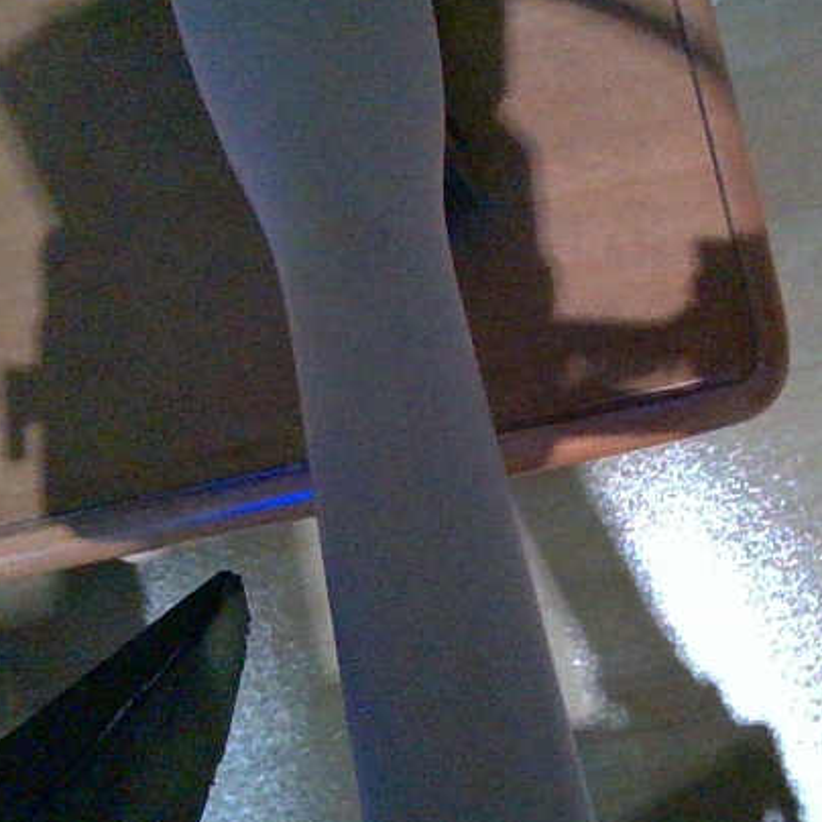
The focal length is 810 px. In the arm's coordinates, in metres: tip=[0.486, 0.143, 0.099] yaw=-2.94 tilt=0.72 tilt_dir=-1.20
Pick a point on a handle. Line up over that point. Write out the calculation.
Handle: pixel (405, 454)
Where the gripper would land: (609, 582)
Gap right in the picture ≈ -0.022 m
Gap up in the picture ≈ 0.019 m
Picture right, in the arm's axes = (cos(yaw), sin(yaw)) = (cos(-2.94), sin(-2.94)) = (-0.980, -0.200)
Picture up, in the arm's axes = (-sin(yaw), cos(yaw)) = (0.200, -0.980)
Move = gap right * picture right + gap up * picture up = -0.022 * (-0.980, -0.200) + 0.019 * (0.200, -0.980) = (0.025, -0.014) m
Goal = tip + move = (0.486, 0.143) + (0.025, -0.014) = (0.511, 0.129) m
Distance to move = sqrt(0.025^2 + (-0.014)^2) = 0.029 m
Lined up before moving (within 0.02 m)? 0.029 >= 0.02, so no
